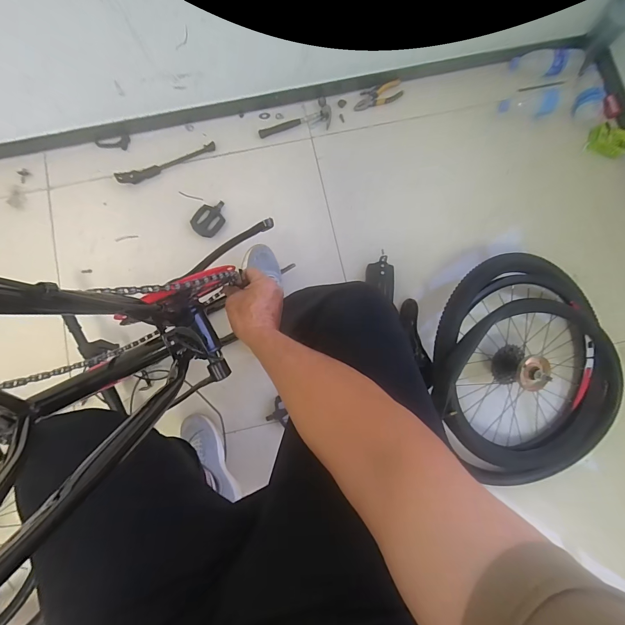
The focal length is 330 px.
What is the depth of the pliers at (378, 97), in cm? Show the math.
Edge pixels: (353, 109), (403, 90)
True size across the line of sight ≈ 16.1 cm
Apparent size = √((403 − 353)² + (109 − 90)²) = 53 px
Depth = focal length × true size ÷ apparent size = 330 × 16.1 ÷ 53 = 100.2 cm
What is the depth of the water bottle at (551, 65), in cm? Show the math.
Edge pixels: (508, 62), (583, 62)
True size across the line of sight ≈ 21.5 cm
Apparent size = 583 − 508 = 75 px
Depth = focal length × true size ÷ apparent size = 330 × 21.5 ÷ 75 = 94.6 cm
